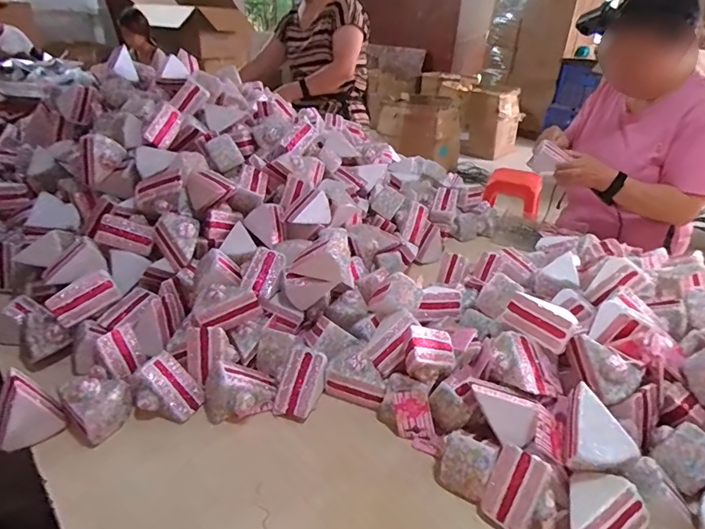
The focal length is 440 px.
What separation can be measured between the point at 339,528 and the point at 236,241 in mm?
451

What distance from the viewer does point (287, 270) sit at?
0.689m

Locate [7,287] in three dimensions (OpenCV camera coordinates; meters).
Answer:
(-0.604, 0.041, 0.776)

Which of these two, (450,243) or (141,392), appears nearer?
(141,392)

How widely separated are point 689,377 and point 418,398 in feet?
1.204

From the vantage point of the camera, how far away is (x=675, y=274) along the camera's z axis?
72.4 centimetres

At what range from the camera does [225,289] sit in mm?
633

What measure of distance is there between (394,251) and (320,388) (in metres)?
0.346

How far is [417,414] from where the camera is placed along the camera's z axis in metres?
0.559

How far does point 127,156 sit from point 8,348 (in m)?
0.365

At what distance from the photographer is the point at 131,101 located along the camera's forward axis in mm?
866

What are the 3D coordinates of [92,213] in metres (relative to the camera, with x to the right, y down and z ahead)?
(-0.453, -0.089, 0.771)

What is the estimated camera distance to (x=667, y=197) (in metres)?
1.030

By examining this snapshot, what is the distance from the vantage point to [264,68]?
176.0 cm

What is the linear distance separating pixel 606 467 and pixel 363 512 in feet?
0.878

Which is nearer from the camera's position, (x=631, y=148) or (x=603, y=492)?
(x=603, y=492)

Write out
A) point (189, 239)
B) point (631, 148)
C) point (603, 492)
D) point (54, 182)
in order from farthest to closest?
1. point (631, 148)
2. point (54, 182)
3. point (189, 239)
4. point (603, 492)

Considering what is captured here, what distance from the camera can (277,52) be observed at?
5.663 ft

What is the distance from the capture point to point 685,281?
71.3 centimetres

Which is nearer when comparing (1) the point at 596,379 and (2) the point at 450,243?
(1) the point at 596,379

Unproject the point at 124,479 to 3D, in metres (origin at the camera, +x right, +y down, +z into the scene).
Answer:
(-0.264, 0.249, 0.511)

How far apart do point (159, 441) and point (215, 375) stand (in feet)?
0.337

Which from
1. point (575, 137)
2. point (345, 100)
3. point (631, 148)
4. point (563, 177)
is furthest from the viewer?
point (345, 100)
